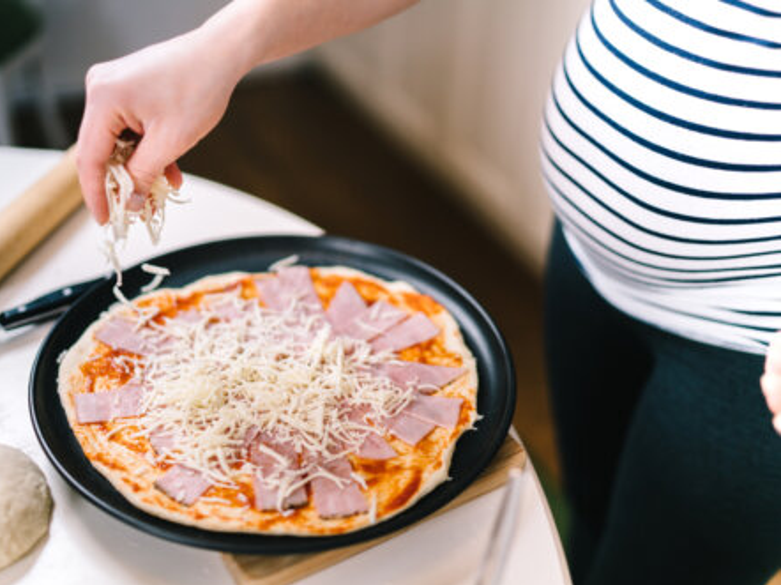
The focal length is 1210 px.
Please, the length of the pizza @ column 274, row 400? Measure in centimeters. 28.1
